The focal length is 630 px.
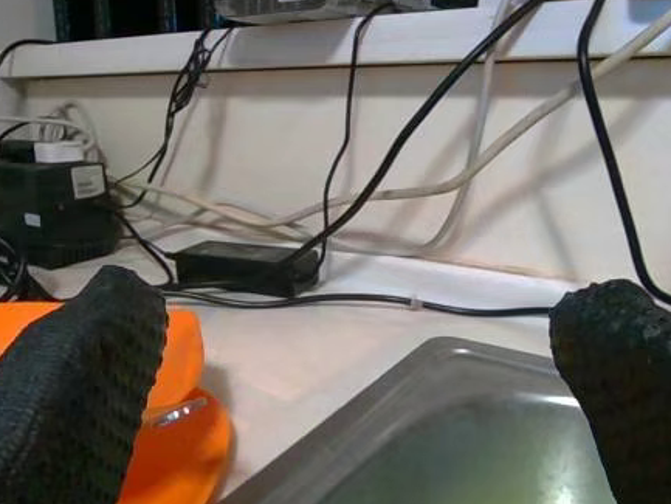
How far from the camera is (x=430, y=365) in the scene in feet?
1.40

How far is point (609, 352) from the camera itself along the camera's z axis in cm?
8.7

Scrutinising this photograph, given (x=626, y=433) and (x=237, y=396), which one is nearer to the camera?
(x=626, y=433)

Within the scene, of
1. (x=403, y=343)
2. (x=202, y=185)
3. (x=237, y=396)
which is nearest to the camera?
(x=237, y=396)

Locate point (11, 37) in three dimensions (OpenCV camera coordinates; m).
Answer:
(-0.428, -0.282, 0.808)

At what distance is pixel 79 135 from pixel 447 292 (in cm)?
50.1

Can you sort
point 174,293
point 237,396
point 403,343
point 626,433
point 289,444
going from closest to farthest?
1. point 626,433
2. point 289,444
3. point 237,396
4. point 403,343
5. point 174,293

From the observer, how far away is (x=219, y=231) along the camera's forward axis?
0.66 m

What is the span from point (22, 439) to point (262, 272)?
502mm

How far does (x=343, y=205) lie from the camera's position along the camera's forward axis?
562mm

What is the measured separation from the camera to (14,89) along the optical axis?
0.82m

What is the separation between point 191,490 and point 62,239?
45.1 cm

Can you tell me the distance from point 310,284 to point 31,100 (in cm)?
52.2

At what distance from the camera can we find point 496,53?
450 millimetres

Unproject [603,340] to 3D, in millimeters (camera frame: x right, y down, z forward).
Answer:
(38, 12, 88)

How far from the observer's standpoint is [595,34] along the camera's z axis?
16.07 inches

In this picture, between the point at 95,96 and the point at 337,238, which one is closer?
the point at 337,238

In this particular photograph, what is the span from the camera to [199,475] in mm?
292

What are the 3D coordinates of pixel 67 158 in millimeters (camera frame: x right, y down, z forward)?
(-293, -101, 669)

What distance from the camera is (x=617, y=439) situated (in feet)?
0.28

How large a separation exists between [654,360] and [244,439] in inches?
11.61

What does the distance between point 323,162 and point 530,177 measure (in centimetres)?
19.5
